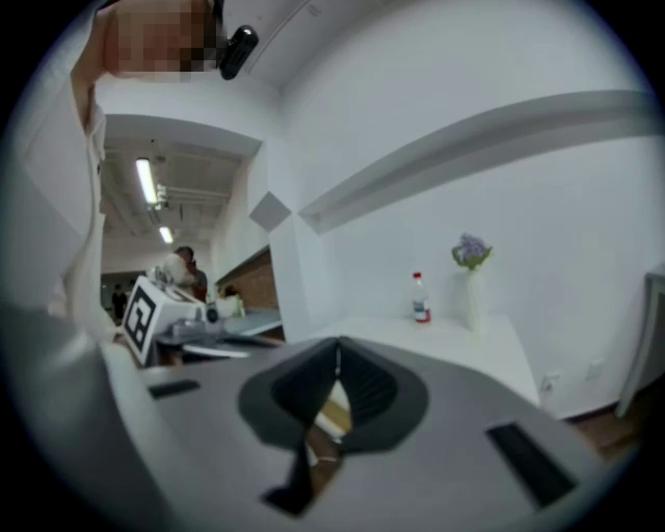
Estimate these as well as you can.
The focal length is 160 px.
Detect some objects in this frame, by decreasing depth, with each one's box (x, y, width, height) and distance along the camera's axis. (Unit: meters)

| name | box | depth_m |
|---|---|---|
| plastic bottle | [413, 272, 18, 51] | 0.523 |
| white vase | [467, 269, 19, 65] | 0.388 |
| purple flower | [452, 233, 39, 37] | 0.378 |

